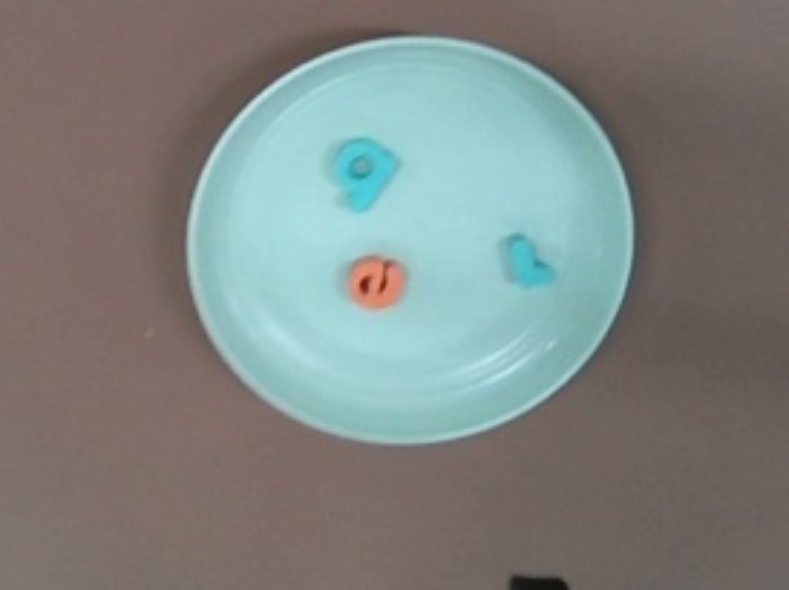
Query: How far is the pale mint-green plate from me, looking through this camera?
Result: 19.8 in
Query: How wide does the pale mint-green plate measure?
Result: 7.8 in
